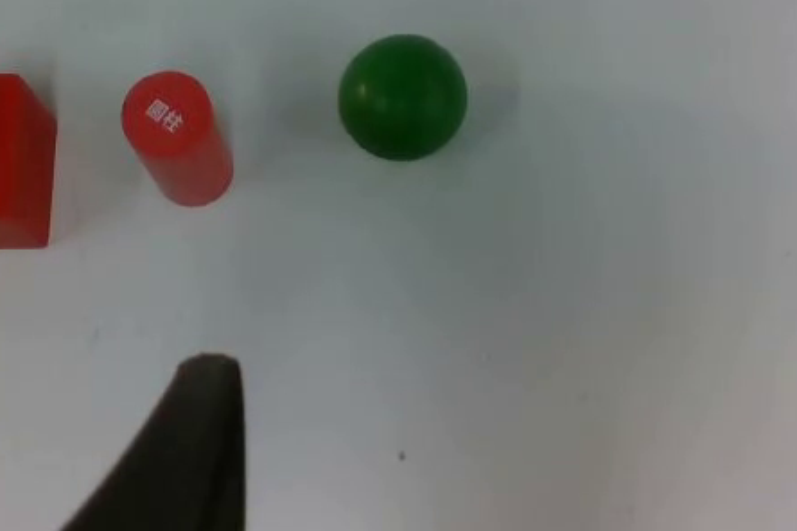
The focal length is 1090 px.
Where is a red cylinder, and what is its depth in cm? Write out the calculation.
Location: (167, 113)
Edge pixels: (141, 158), (216, 120)
Size in pixels = sqrt((216 - 141)**2 + (158 - 120)**2) = 84 px
Actual size ~ 2.6 cm
Distance from the camera = focal length * actual size / size in pixels = 1090 * 2.6 / 84 = 33.7 cm
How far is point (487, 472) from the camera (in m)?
0.36
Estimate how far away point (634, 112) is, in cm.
39.6
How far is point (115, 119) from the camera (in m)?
0.41
